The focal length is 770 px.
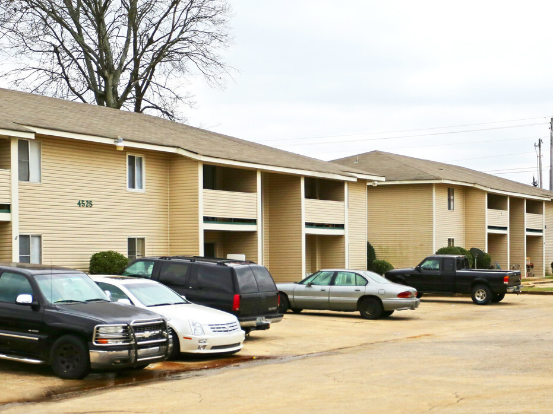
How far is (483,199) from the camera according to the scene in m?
45.5

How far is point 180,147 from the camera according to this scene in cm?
2679

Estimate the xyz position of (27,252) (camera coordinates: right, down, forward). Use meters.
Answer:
(-7.44, 1.36, 22.59)

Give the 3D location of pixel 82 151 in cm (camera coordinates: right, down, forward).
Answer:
(-626, -180, 2456)

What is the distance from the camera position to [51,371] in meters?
12.4

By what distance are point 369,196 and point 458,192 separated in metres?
5.62

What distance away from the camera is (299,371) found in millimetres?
12409

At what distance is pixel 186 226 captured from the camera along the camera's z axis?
27188 mm

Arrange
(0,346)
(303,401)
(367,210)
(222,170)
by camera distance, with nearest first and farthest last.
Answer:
(303,401)
(0,346)
(222,170)
(367,210)

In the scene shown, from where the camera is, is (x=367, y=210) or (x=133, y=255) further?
(x=367, y=210)

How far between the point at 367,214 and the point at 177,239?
18109 mm

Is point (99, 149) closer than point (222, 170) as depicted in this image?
Yes

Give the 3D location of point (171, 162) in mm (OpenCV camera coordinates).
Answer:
(-3799, -1608, 27726)

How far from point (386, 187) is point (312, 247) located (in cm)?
869

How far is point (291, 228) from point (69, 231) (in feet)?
36.9

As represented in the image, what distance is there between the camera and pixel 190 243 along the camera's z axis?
26914 millimetres

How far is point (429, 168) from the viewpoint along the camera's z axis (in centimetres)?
4607

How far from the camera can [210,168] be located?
3092 cm

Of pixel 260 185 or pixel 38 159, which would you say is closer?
pixel 38 159

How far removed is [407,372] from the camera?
1209 cm

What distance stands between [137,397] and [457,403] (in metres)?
4.20

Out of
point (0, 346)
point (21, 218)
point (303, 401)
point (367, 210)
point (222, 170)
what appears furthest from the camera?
point (367, 210)

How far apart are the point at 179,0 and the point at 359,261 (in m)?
20.8
